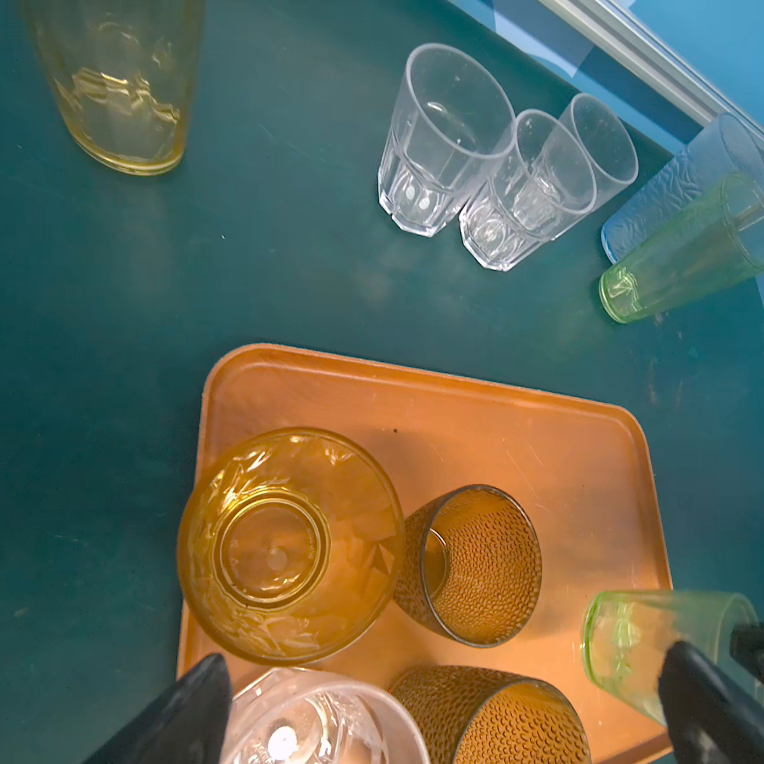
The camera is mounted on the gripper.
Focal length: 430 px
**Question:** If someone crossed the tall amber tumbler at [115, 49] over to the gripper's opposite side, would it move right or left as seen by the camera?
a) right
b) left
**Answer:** a) right

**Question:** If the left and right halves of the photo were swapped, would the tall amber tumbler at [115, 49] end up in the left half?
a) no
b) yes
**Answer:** a) no

